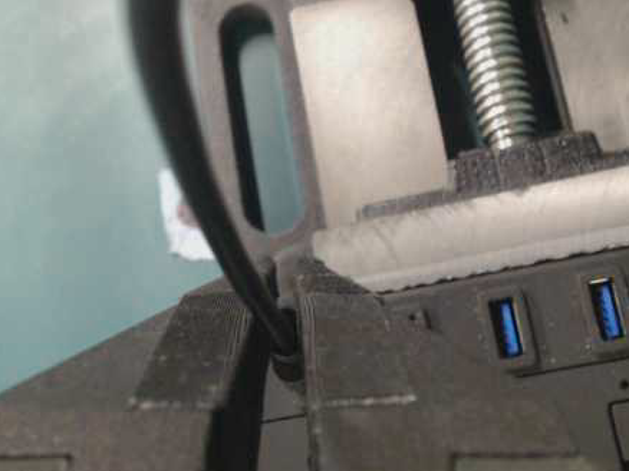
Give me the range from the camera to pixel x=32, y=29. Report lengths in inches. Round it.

Approximately 12 in.

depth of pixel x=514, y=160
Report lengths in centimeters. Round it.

21 cm.

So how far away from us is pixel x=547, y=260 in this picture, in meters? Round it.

0.20 m.

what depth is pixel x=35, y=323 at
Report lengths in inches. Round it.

It's 11 in away.

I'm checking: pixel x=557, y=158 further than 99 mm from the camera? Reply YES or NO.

YES

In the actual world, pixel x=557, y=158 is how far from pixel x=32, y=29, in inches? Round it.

Around 7 in, point to point.

